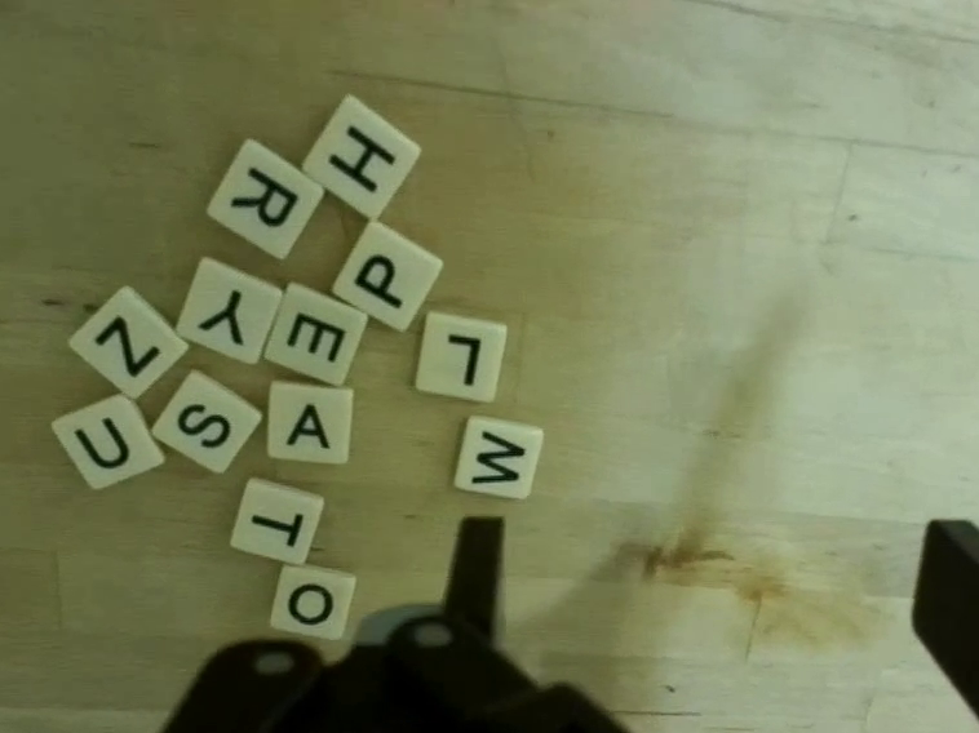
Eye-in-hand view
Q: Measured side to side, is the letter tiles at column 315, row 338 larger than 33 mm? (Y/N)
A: N
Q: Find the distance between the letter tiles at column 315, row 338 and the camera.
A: Its depth is about 21.5 cm.
